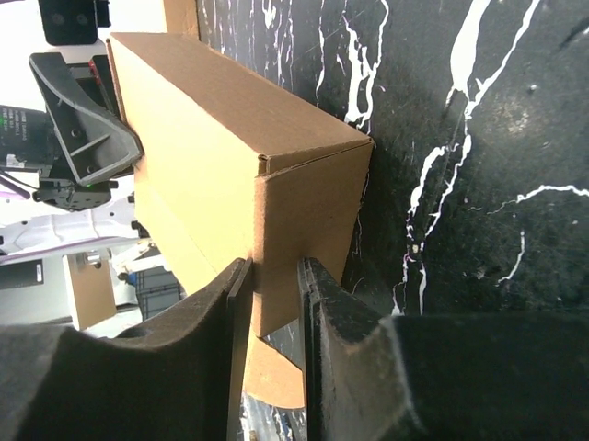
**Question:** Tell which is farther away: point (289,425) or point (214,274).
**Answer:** point (289,425)

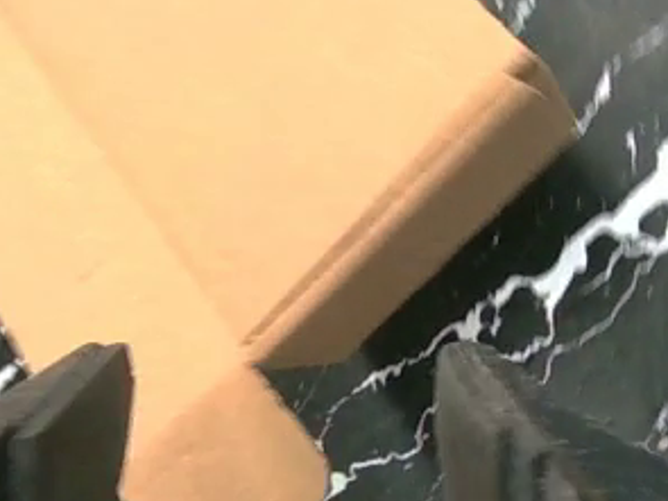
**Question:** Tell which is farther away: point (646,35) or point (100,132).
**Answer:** point (646,35)

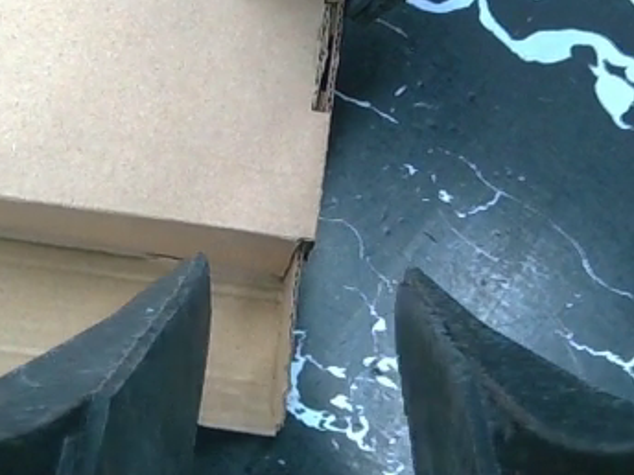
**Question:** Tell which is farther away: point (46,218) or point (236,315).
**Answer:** point (236,315)

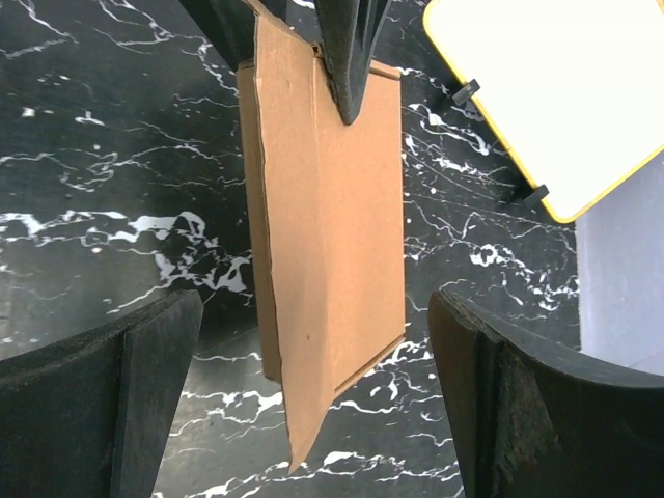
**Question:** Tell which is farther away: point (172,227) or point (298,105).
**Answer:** point (172,227)

